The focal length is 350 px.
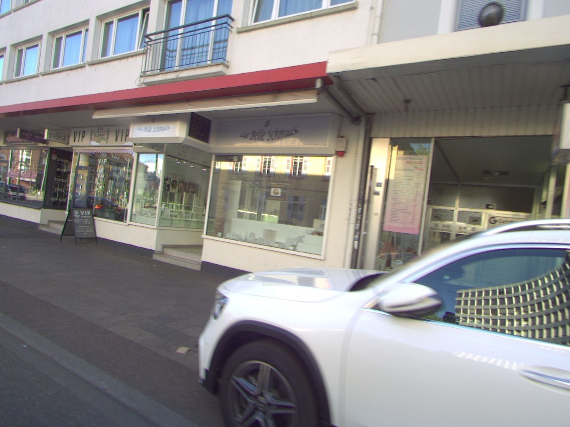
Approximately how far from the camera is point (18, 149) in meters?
13.2

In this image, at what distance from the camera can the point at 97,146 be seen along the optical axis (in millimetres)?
10391

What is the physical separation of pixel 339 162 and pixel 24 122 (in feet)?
34.1

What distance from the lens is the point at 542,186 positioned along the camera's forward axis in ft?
28.2

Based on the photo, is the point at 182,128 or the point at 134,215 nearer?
the point at 182,128

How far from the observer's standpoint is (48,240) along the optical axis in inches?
397

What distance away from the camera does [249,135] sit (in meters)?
7.38

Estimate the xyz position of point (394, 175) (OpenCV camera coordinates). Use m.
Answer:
(1.87, -0.61, 6.04)

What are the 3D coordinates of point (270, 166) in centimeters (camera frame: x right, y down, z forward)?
(-36, -111, 865)

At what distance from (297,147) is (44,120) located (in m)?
8.35

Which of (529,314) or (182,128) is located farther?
(182,128)

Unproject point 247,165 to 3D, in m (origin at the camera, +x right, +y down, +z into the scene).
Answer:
(-0.98, -1.18, 9.09)

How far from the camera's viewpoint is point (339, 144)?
252 inches

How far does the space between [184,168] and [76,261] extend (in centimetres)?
421

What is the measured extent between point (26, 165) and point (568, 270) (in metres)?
15.7

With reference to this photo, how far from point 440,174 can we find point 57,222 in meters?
12.6

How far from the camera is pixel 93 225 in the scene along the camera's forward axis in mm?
10220

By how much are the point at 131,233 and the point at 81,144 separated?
3575mm

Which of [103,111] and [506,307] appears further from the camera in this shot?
[103,111]

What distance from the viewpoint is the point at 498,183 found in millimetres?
9017

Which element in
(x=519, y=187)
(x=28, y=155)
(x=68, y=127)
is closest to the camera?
(x=519, y=187)

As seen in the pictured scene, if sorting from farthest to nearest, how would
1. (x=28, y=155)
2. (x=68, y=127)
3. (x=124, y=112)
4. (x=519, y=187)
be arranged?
(x=28, y=155) > (x=68, y=127) > (x=519, y=187) > (x=124, y=112)

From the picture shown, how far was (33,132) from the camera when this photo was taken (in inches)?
457
